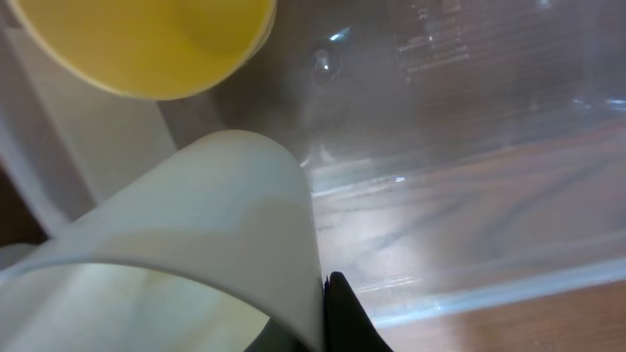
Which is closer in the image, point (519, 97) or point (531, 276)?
point (519, 97)

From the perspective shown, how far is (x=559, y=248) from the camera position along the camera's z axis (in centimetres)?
22.1

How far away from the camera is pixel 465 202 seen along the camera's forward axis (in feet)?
0.679

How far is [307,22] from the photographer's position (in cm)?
16.8

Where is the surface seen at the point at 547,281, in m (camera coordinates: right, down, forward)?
(0.169, 0.074, 0.231)

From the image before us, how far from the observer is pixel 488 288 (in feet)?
0.760

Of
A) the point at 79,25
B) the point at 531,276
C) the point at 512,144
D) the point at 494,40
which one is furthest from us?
the point at 531,276

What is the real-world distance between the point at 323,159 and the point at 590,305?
0.769 ft

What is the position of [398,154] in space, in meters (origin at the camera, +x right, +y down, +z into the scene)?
(0.050, -0.015, 0.195)

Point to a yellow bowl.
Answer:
(147, 39)

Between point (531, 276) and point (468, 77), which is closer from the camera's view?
point (468, 77)

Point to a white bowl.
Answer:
(196, 225)

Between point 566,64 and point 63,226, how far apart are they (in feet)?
1.061

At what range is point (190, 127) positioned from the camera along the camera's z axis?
7.35 inches

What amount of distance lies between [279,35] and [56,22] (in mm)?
99

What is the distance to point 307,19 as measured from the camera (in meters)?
0.168

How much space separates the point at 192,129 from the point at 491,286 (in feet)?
0.760

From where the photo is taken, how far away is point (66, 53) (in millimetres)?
97

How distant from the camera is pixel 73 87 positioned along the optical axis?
177 mm
